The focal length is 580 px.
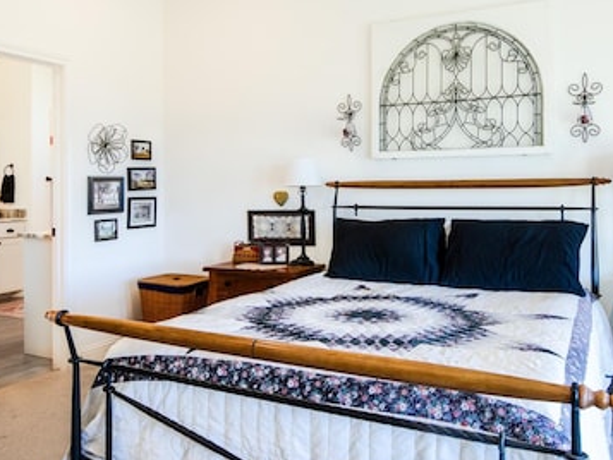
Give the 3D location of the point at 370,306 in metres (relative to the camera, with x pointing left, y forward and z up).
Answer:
(-0.29, 2.63, -0.34)

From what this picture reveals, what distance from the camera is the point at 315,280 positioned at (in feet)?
10.9

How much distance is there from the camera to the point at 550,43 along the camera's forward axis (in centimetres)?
330

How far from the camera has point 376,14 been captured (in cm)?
381

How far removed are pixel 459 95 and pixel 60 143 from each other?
8.81ft

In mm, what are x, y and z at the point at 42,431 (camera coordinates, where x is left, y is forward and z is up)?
(1333, 3007, -1008)

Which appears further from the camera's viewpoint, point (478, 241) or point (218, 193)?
point (218, 193)

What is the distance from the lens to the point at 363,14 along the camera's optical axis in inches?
152

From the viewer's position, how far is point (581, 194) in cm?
332

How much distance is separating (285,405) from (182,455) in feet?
1.39

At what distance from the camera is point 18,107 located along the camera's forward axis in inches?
258

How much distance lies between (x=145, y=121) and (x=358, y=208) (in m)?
1.90

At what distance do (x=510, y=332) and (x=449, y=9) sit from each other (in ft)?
7.51

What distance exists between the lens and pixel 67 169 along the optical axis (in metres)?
3.95

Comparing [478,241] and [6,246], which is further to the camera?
[6,246]

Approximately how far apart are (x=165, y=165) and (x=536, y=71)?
2.91m

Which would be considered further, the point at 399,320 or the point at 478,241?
the point at 478,241

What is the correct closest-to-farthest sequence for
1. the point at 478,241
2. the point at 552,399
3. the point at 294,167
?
1. the point at 552,399
2. the point at 478,241
3. the point at 294,167

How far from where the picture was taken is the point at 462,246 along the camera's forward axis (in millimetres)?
3229

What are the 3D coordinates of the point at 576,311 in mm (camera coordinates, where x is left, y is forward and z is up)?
(-1159, 2519, -345)

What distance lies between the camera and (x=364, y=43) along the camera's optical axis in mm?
3853

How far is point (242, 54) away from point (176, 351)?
2.97 metres

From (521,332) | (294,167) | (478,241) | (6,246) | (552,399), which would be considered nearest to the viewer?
(552,399)
